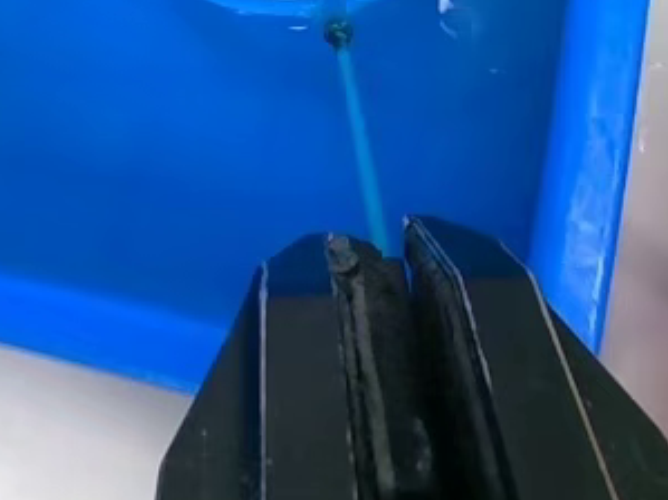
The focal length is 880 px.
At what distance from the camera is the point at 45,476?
0.212 metres

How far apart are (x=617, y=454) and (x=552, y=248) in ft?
0.171

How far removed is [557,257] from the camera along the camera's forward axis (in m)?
0.111

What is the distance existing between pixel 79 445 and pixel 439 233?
0.497 feet

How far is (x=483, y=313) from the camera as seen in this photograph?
69 millimetres

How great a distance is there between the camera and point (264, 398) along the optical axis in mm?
64

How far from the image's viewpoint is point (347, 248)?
0.276ft

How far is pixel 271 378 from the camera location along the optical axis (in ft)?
0.215

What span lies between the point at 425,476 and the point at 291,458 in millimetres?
11

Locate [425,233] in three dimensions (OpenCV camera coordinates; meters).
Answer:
(0.009, -0.002, 0.085)

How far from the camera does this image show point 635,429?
0.064 metres

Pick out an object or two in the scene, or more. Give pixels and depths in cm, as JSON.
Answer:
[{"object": "shallow bright blue plastic tub", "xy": [615, 18], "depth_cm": 11.6}]

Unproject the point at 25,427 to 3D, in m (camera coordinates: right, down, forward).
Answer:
(-0.076, 0.043, 0.215)

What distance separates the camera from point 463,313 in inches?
2.75
